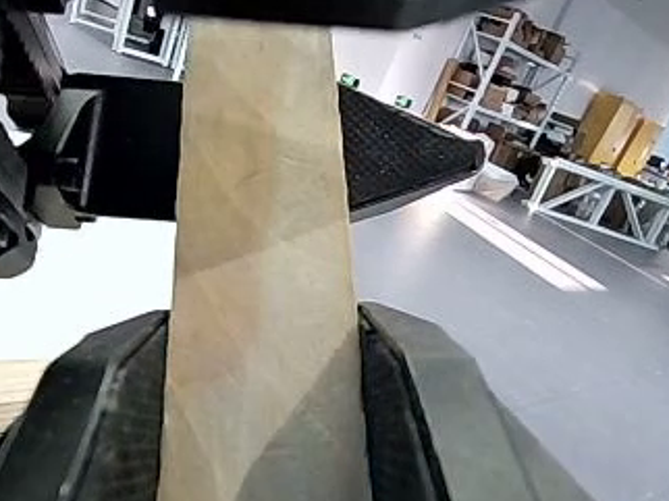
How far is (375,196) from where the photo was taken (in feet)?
0.467

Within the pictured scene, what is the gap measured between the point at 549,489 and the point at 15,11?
122 millimetres

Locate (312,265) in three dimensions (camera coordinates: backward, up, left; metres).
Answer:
(-0.103, -0.002, 0.004)

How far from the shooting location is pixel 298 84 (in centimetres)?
11.2

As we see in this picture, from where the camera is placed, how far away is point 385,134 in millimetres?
142

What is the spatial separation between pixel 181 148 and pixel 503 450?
70 mm

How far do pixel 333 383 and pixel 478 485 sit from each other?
0.035m

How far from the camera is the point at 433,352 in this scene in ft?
0.277

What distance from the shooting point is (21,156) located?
11.4 cm

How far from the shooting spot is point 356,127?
0.141m

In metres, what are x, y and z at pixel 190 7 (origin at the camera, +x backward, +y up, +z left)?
(-0.066, 0.025, 0.015)

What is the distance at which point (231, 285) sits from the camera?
0.099 m

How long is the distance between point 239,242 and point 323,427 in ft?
0.107

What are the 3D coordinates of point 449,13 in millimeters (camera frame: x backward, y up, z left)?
(-72, 25, -12)

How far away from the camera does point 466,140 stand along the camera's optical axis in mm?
145

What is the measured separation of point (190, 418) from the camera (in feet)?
0.295
